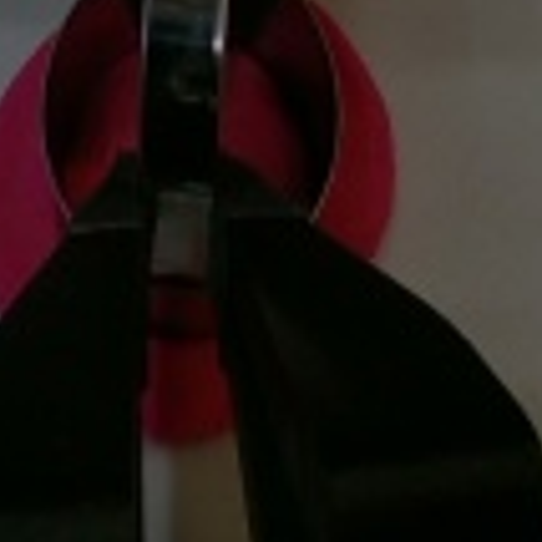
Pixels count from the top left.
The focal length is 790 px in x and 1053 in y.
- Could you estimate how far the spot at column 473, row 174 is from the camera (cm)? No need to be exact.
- 17 cm.
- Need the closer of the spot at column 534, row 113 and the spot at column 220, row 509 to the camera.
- The spot at column 220, row 509.
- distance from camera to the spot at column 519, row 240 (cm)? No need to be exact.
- 17 cm.
